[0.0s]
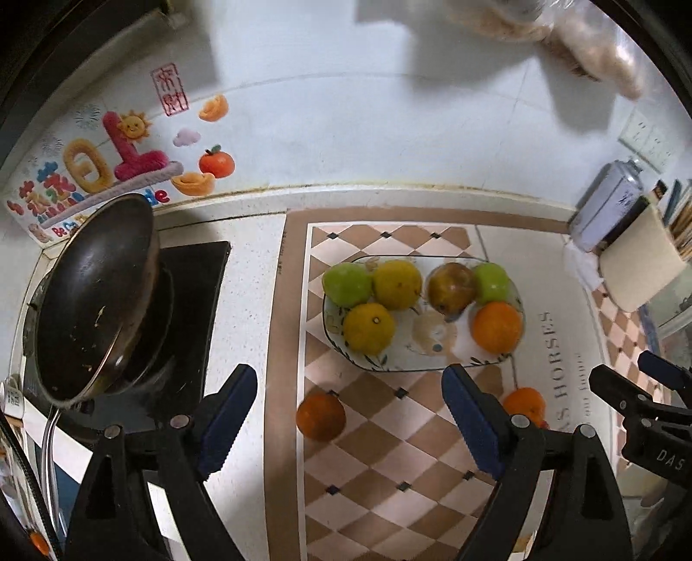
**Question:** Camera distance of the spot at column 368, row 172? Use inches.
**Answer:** 15.4 inches

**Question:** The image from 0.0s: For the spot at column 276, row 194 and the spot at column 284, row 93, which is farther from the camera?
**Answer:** the spot at column 276, row 194

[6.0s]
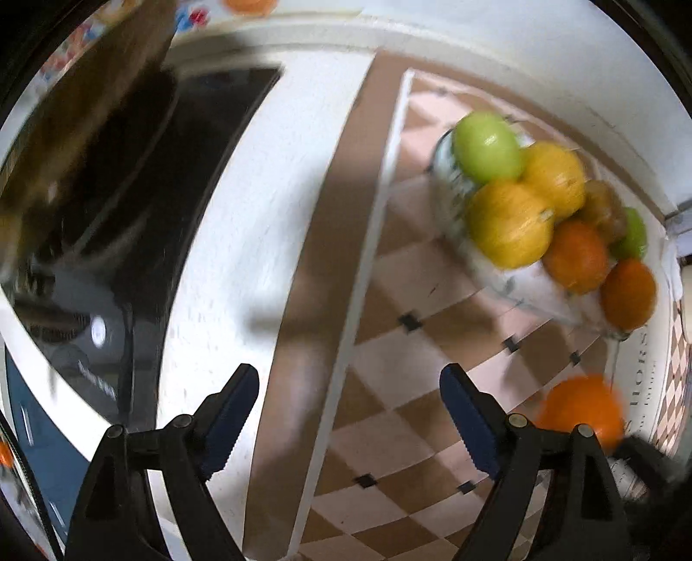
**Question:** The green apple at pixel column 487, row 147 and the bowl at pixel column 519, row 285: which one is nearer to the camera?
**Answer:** the green apple

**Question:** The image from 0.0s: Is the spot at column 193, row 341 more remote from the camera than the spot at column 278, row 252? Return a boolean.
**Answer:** false

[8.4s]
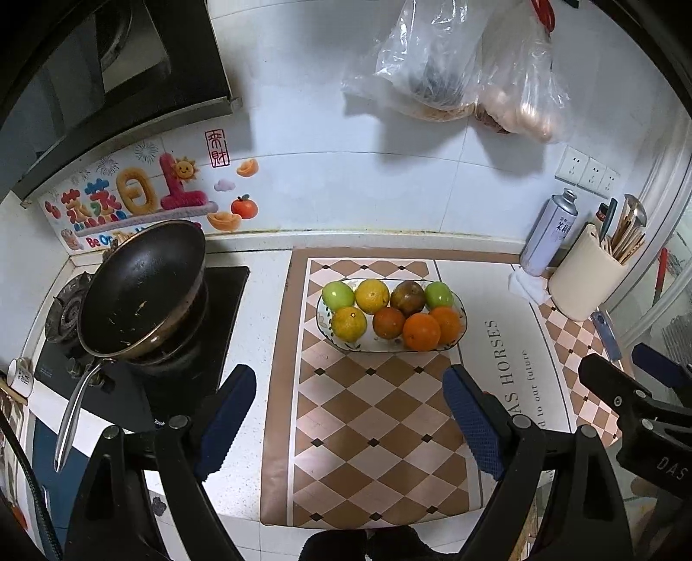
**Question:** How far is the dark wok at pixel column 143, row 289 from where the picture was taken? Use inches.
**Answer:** 17.5 inches

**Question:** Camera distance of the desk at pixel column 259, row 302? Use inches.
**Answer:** 20.3 inches

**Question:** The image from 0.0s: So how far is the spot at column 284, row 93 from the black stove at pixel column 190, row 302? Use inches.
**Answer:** 13.0 inches

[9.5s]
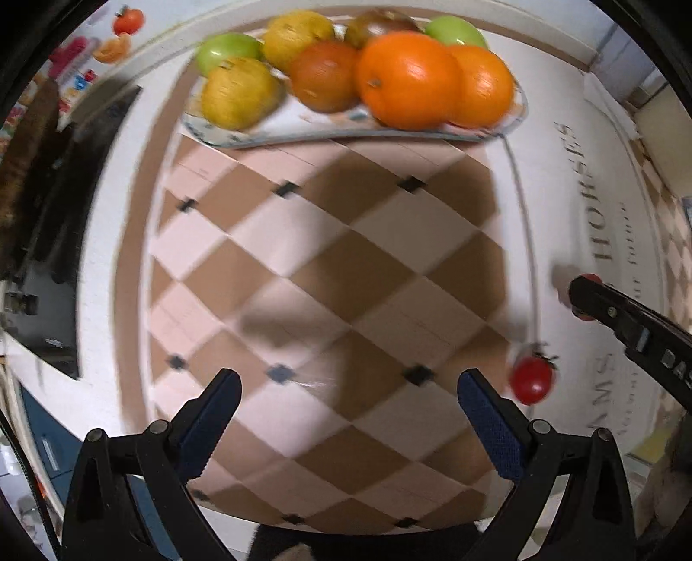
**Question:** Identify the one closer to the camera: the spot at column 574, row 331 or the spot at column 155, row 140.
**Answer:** the spot at column 574, row 331

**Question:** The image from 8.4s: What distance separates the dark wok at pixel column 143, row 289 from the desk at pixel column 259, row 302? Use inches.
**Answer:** 10.7 inches

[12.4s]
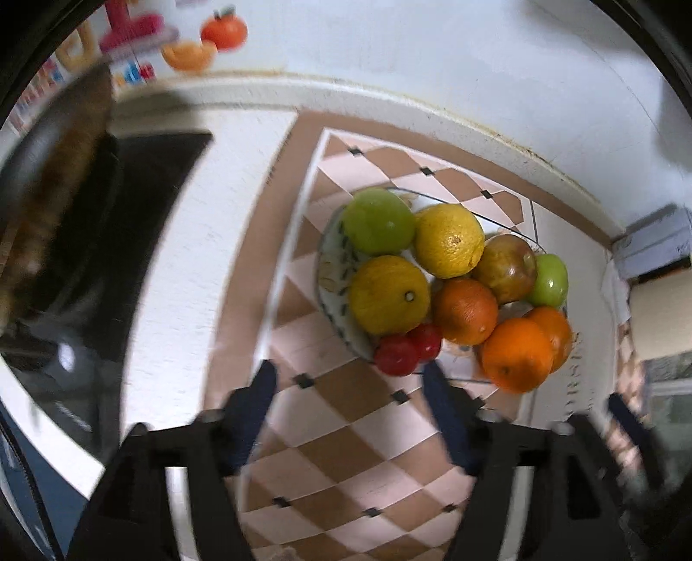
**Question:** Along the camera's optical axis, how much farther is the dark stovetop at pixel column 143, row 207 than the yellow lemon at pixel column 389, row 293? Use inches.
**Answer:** 2.0 inches

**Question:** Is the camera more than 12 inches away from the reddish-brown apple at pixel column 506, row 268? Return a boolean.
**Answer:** false

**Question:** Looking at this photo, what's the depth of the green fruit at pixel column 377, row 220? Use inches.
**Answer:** 7.0 inches

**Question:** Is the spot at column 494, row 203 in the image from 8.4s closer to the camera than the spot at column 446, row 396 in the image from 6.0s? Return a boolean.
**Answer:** false

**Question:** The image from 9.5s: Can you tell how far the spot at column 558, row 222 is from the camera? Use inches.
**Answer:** 6.1 inches

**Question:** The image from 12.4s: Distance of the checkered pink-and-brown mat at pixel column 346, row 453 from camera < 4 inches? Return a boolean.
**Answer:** false

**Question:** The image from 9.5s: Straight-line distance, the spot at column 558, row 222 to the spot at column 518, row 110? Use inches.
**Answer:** 3.8 inches

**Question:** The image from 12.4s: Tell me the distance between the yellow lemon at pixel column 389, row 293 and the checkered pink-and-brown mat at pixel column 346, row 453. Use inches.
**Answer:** 5.6 inches

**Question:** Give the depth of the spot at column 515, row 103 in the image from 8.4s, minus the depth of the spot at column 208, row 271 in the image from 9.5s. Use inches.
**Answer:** 4.0 inches

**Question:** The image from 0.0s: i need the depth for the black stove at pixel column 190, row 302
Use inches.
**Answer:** 14.2 inches

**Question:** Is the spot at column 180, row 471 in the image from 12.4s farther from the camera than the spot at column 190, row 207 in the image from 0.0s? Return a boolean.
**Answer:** false

